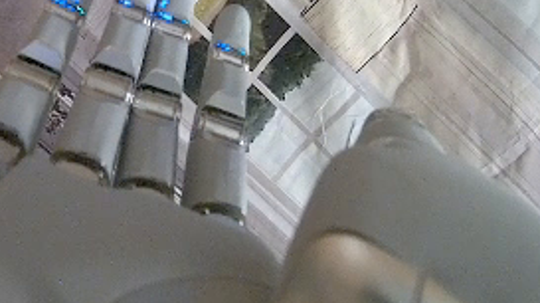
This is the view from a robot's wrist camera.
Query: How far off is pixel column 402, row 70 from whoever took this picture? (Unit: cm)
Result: ~64.6 centimetres
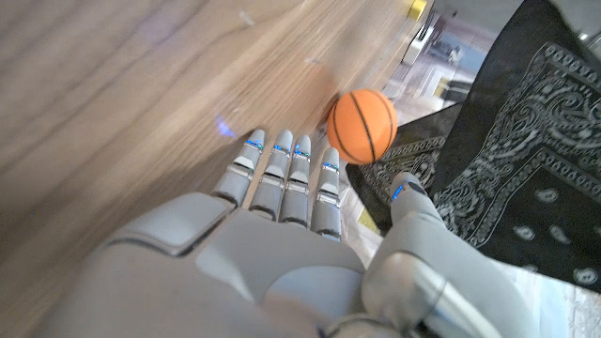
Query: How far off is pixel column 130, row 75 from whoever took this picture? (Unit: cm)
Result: ~8.4 centimetres
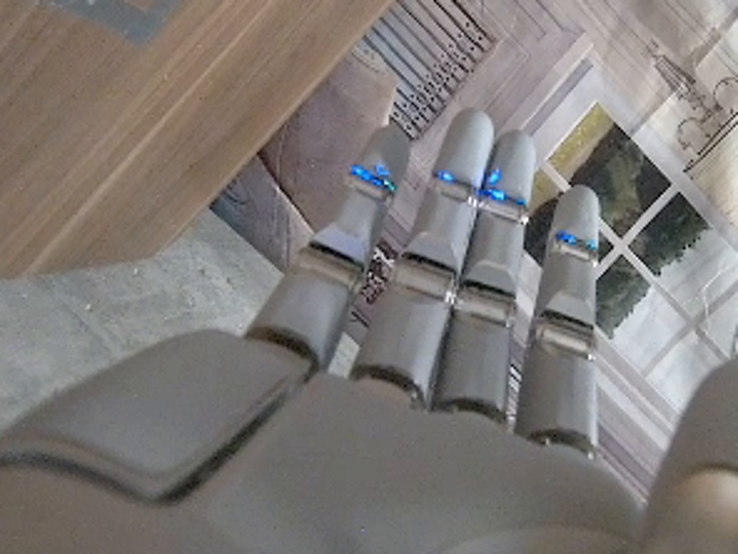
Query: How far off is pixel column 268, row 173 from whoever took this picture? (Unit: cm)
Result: ~65.1 centimetres
